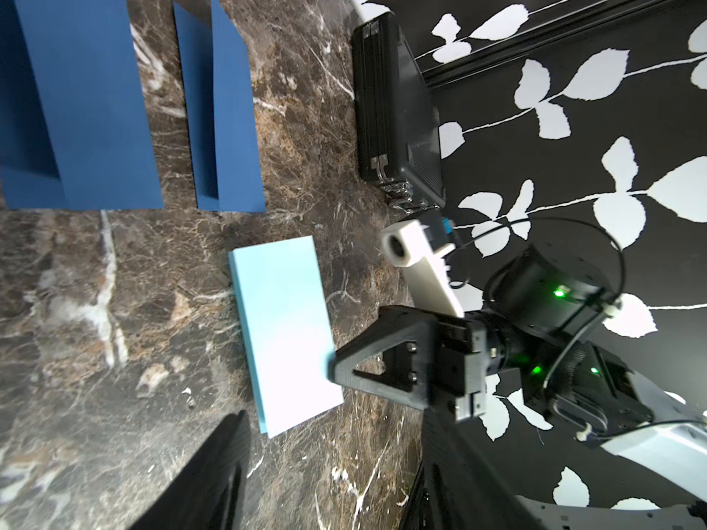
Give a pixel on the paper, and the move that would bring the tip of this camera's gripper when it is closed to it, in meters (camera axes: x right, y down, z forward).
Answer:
(284,329), offset (-0.039, -0.010, 0.090)

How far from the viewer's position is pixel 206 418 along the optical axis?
17.4 centimetres

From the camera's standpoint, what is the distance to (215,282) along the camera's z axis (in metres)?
0.186

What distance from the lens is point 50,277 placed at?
115mm

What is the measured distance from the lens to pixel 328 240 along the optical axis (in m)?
0.317

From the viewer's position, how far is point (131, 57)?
14.6cm

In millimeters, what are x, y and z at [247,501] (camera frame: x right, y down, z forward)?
(-29, 61, 81)

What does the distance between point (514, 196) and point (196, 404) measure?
2.340 ft

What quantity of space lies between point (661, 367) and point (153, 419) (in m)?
0.833

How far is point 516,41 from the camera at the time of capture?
0.618 m

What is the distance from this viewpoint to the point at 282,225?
250 mm

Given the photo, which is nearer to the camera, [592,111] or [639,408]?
[639,408]

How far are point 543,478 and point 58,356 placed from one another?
928 millimetres

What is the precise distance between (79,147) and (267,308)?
114 millimetres

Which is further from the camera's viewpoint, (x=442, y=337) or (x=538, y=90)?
(x=538, y=90)

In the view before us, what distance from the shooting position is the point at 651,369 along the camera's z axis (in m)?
0.610

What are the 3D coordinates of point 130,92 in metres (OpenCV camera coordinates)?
(-0.115, -0.083, 0.144)
